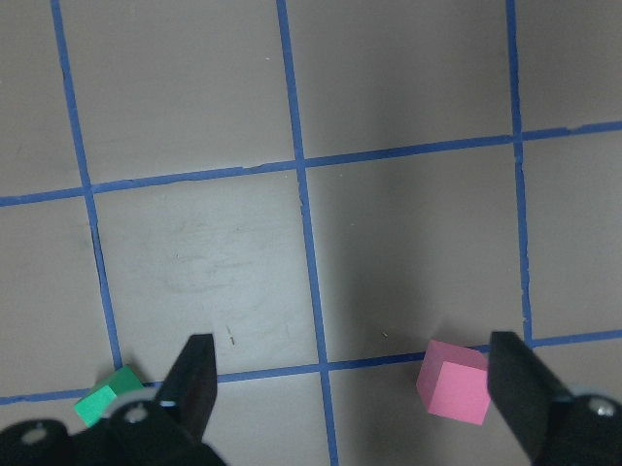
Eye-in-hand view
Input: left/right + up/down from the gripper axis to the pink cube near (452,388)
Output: 12.0 cm right and 18.6 cm down
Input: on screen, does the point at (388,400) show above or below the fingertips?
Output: below
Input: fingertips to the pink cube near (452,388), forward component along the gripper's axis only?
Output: 28.2 cm
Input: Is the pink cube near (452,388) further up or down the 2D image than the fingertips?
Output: down
